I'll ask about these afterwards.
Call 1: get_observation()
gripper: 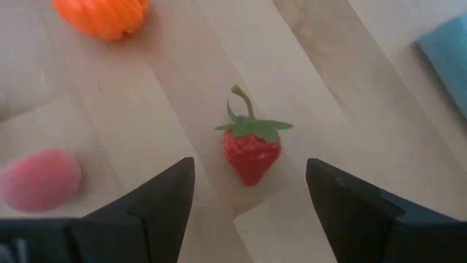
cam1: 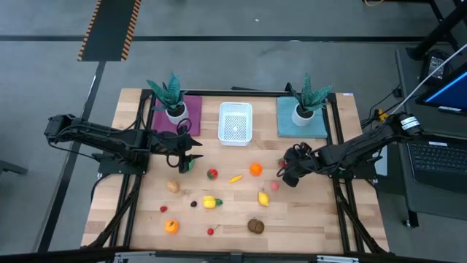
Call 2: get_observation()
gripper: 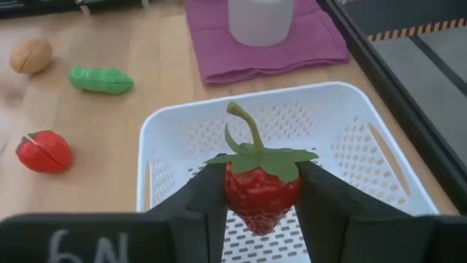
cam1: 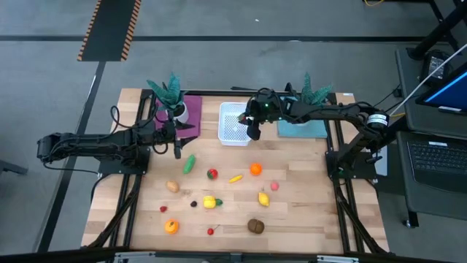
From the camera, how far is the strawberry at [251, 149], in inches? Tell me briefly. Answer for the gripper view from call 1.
The camera is 4.7 in from the strawberry at [251, 149].
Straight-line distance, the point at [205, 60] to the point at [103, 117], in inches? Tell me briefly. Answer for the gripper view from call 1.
Close to 2.9 in.
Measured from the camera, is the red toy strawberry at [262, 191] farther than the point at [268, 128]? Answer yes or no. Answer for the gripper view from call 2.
No
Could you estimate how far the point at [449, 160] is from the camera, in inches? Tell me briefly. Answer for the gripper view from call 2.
9.9 in, roughly.
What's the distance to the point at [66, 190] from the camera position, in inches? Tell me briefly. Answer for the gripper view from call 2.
Around 10.2 in.
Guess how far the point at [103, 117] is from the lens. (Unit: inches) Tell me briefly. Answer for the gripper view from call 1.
That's 5.8 in.
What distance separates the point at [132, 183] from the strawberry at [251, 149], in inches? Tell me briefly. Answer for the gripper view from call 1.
The distance is about 3.0 in.
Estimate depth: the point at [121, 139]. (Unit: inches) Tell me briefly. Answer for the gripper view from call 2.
Looks like 11.5 in.
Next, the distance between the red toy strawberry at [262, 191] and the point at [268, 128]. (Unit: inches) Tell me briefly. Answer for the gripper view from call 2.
approx 7.0 in
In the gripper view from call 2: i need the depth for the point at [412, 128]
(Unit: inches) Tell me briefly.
The camera is 11.0 in from the point at [412, 128].
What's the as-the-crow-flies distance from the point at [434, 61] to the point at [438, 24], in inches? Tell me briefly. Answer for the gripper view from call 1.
approx 1.4 in
